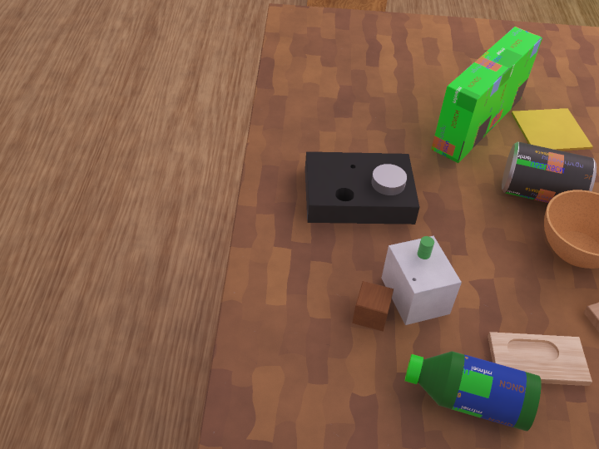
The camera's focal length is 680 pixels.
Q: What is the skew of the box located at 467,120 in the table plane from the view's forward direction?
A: 35 degrees
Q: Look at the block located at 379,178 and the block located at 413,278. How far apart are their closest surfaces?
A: 8 centimetres
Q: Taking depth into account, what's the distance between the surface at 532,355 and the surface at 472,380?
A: 13 centimetres
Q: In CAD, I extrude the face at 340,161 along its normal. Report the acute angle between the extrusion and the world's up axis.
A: 0 degrees
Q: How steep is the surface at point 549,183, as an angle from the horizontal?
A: 66 degrees
